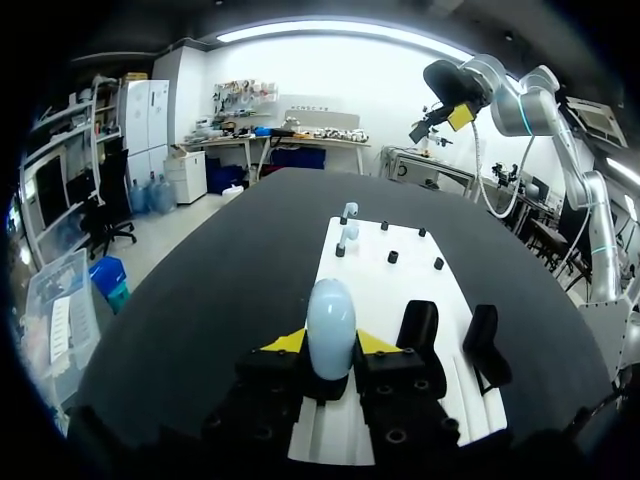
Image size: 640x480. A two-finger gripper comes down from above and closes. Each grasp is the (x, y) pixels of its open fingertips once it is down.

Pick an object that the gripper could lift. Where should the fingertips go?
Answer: [[322, 249], [368, 247]]

